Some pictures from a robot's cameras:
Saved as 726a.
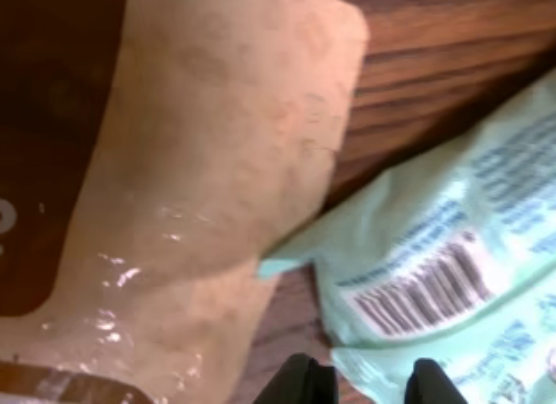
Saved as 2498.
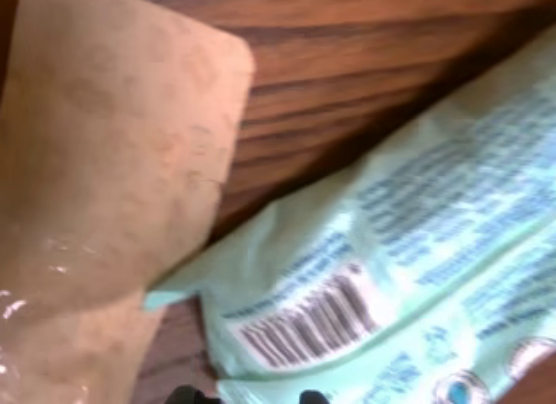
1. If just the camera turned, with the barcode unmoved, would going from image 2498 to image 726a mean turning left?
yes
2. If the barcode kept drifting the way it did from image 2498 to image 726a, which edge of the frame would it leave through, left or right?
right
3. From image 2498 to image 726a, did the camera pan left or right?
left
